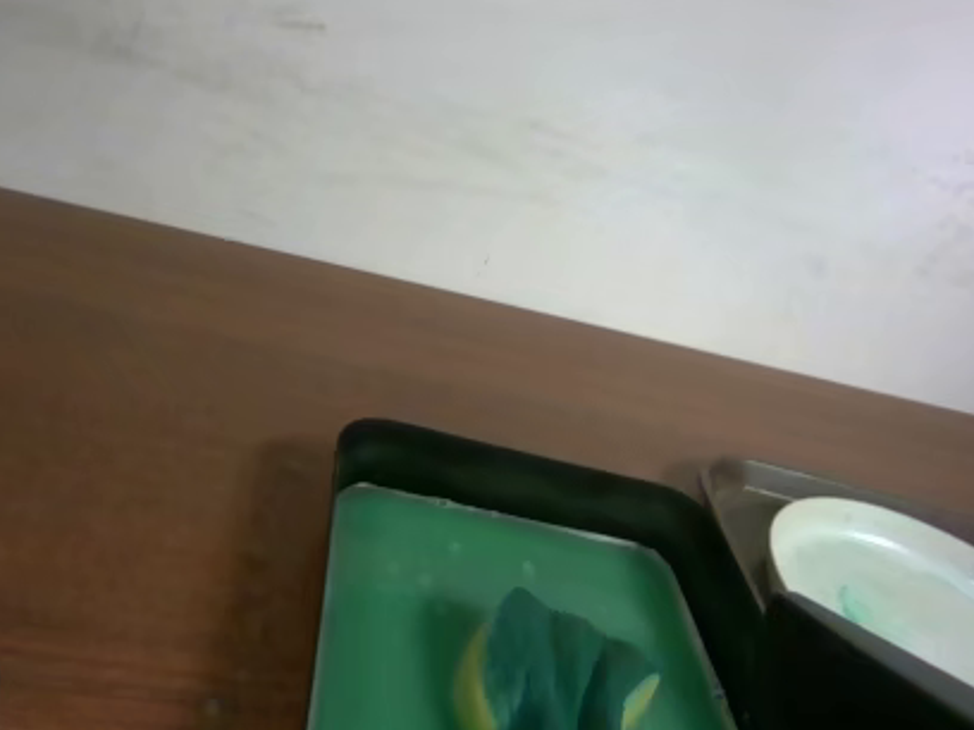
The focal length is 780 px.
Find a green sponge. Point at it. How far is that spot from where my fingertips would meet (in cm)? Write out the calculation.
Where the fingertips would meet: at (373, 641), depth: about 9.5 cm
Green sponge: at (555, 683), depth: about 27.8 cm
Forward = object depth - fingertip depth = 27.8 - 9.5 = 18.3 cm
Right of the fingertips: about 6.3 cm
Down from the fingertips: about 8.0 cm
Distance = sqrt(forward^2 + right^2 + down^2) = sqrt(18.3^2 + 6.3^2 + 8.0^2) = 20.9 cm
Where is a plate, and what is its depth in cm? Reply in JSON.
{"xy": [862, 559], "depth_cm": 44.7}
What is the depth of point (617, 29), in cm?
55.1
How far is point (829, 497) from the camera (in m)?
0.501
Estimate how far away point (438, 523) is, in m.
0.373
